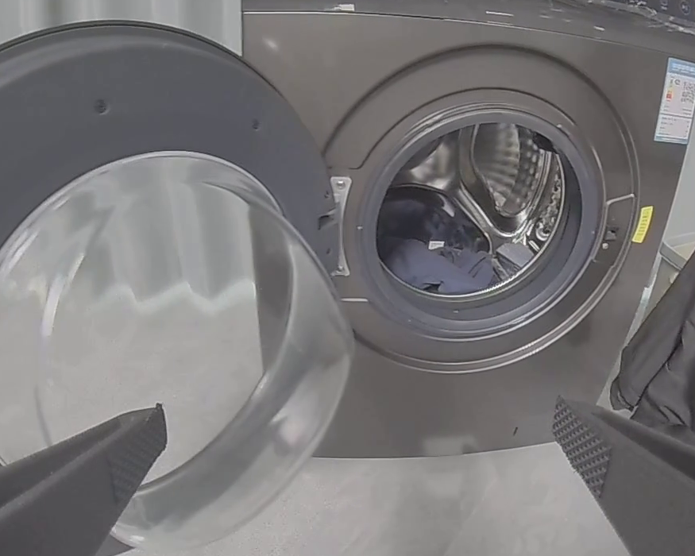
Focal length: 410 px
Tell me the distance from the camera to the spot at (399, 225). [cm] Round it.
about 85 cm
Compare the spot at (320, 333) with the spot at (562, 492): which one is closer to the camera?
the spot at (320, 333)
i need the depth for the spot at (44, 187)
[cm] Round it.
about 19 cm
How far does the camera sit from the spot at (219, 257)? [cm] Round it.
about 33 cm
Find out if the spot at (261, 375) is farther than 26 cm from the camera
yes
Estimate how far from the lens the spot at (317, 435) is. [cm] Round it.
about 36 cm
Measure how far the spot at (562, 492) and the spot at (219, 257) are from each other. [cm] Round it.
about 72 cm
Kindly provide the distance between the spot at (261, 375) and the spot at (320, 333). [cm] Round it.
about 10 cm
